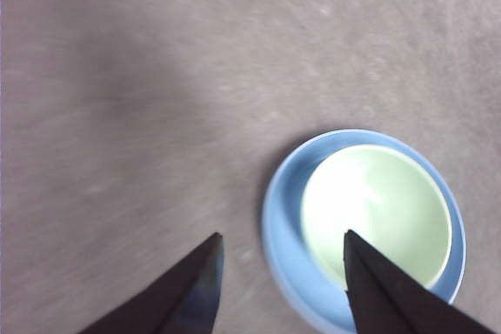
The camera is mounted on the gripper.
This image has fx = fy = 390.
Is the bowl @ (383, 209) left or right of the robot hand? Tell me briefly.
Right, judging by the image.
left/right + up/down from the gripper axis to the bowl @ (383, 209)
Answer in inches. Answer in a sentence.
In gripper coordinates, pointing the fingers straight at the bowl @ (383, 209) calls for a shift of 3.9 in to the right and 5.1 in down.
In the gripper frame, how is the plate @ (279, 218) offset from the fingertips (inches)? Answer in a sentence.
It's 0.2 in to the left, 4.7 in down and 8.5 in forward in the gripper's frame.
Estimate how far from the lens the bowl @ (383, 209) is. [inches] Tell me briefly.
Roughly 15.9 in.
